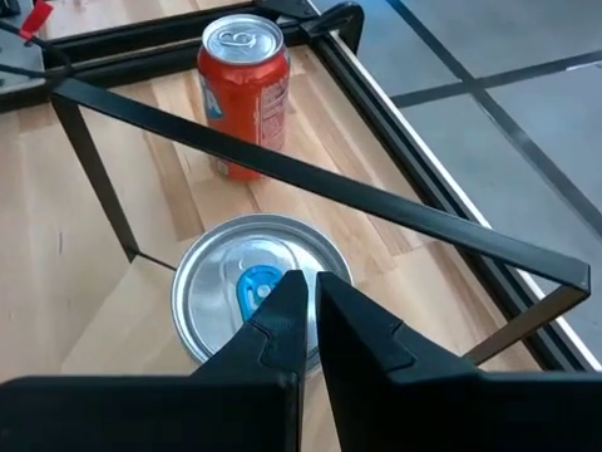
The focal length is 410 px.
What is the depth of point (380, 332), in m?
0.07
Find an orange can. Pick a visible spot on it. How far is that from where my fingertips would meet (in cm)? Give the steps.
Where the fingertips would meet: pixel (317, 295), depth ≈ 10.9 cm
Orange can: pixel (245, 60), depth ≈ 26.8 cm
Ahead = object depth - fingertip depth = 26.8 - 10.9 = 15.9 cm
Right of the fingertips ≈ -3.2 cm
Down from the fingertips ≈ -12.5 cm
Total distance = √(ahead² + right² + down²) = √(15.9² + (-3.2)² + (-12.5)²) = 20.5 cm
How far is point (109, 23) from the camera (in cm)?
48.2
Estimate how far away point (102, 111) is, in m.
0.15
